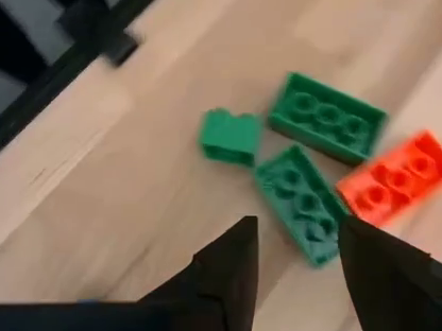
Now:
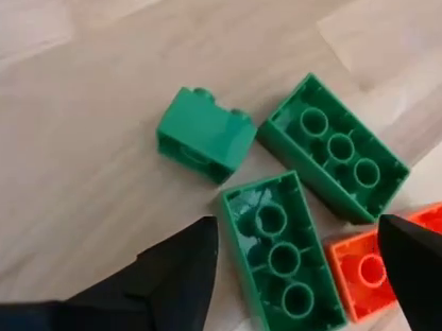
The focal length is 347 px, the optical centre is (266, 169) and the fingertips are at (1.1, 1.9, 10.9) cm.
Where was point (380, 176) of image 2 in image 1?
[368, 123]
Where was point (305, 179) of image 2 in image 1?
[309, 144]
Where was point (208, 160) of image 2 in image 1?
[238, 153]
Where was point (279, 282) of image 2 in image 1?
[310, 220]
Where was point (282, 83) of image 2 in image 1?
[275, 82]
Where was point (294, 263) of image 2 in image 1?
[316, 203]
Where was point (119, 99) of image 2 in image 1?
[172, 131]
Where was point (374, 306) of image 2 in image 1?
[386, 216]
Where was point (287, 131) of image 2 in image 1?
[285, 115]
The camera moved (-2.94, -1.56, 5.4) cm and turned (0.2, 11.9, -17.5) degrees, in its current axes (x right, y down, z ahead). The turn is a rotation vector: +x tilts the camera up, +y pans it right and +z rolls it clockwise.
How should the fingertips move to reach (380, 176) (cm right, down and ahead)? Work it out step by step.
In image 1: (368, 123)
Lens distortion: small
With the camera's turn undone = (368, 123) rotated by (-0.2, -11.9, 17.5) degrees = (303, 147)
Shift in x = 303 - 380 = -77 px
Pixels from centre = 303 - 266 = 37 px
Depth = (focal length * move right - pixels from centre * move ahead) / shift = (347 * (-2.94) - 37 * 5.4) / (-77) = (-1020.18 - 199.8) / (-77) = -1219.98 / (-77) = 15.8 cm
Right of the camera = (x - centre x) * depth / focal length = (380 - 266) * 15.8 / 347 = 5.2 cm
Down from the camera = (y - centre y) * depth / focal length = (176 - 169) * 15.8 / 347 = 0.3 cm
Offset = (right, down, depth) - fingertips = (5.2, 0.3, 15.8) - (1.1, 1.9, 10.9) = (4.1, -1.6, 4.9) cm
Between the fingers? no
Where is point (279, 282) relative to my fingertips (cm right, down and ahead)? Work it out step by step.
In image 1: (310, 220)
Lens distortion: small
With the camera's turn undone = (310, 220) rotated by (-0.2, -11.9, 17.5) degrees = (221, 221)
Shift in y = 221 - 282 = -61 px
Pixels from centre = 221 - 169 = 52 px
Depth = (focal length * move down - pixels from centre * move ahead) / shift = (347 * (-1.56) - 52 * 5.4) / (-61) = (-541.32 - 280.8) / (-61) = -822.12 / (-61) = 13.5 cm
Right of the camera = (x - centre x) * depth / focal length = (279 - 266) * 13.5 / 347 = 0.5 cm
Down from the camera = (y - centre y) * depth / focal length = (282 - 169) * 13.5 / 347 = 4.4 cm
Offset = (right, down, depth) - fingertips = (0.5, 4.4, 13.5) - (1.1, 1.9, 10.9) = (-0.6, 2.5, 2.6) cm
Between the fingers? no
